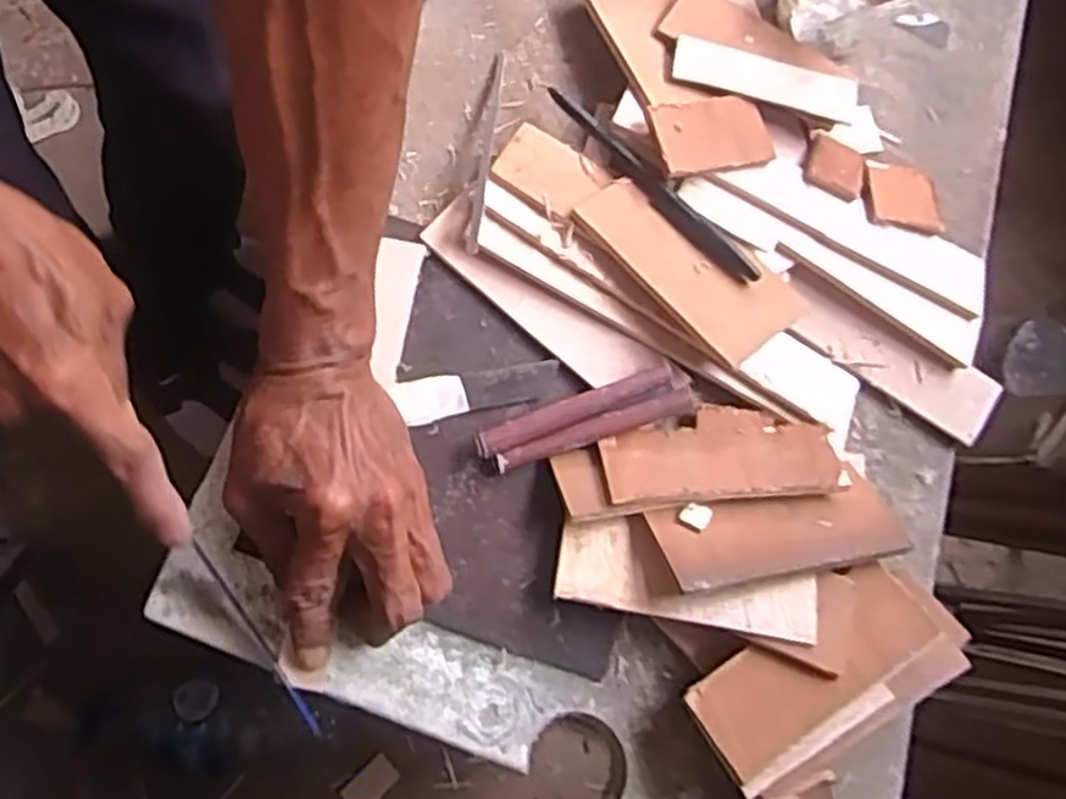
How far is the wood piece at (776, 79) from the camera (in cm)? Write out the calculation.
Endpoints: (672, 55), (858, 104)
True span ≈ 10.5 cm
Span in the image = √((858 - 672)² + (104 - 55)²) = 192 px
Focal length ≈ 880 px
Depth = focal length × true span / span in the image = 880 × 10.5 / 192 = 48.1 cm
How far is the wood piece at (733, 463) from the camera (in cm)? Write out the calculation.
Endpoints: (600, 465), (832, 447)
True span ≈ 11.0 cm
Span in the image = √((832 - 600)² + (465 - 447)²) = 233 px
Depth = focal length × true span / span in the image = 880 × 11.0 / 233 = 41.5 cm
